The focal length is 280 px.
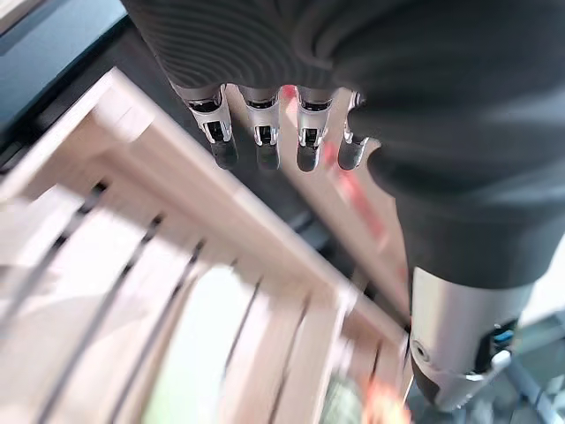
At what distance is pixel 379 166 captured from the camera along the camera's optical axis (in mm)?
69

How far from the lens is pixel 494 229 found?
6.0 cm

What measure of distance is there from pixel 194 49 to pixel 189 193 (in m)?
0.34

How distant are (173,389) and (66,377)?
0.12 metres

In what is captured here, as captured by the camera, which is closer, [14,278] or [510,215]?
[510,215]

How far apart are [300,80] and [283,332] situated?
19.54 inches

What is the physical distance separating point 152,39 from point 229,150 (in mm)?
85

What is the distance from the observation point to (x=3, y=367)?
0.27 metres

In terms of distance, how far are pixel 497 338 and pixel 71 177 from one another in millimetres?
379

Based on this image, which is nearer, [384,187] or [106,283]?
[384,187]

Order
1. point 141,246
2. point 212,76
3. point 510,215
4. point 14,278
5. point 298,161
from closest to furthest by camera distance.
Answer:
point 510,215, point 212,76, point 298,161, point 14,278, point 141,246

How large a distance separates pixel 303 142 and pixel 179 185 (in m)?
0.26

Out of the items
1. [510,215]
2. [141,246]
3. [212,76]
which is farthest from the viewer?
[141,246]

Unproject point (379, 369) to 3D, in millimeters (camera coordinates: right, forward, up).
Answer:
(242, 739, -376)

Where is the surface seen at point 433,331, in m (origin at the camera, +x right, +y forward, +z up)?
(0.045, 0.087, -0.032)

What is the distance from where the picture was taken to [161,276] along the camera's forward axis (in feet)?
1.28

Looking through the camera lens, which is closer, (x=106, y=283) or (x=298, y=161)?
(x=298, y=161)

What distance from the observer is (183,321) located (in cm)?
39.5

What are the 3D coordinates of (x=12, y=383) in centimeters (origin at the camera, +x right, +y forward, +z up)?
(-28.2, 27.9, -15.9)

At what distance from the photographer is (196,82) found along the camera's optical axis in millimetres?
88

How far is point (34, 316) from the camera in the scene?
288mm

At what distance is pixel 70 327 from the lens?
0.31 meters

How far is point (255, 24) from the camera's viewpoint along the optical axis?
0.06 metres
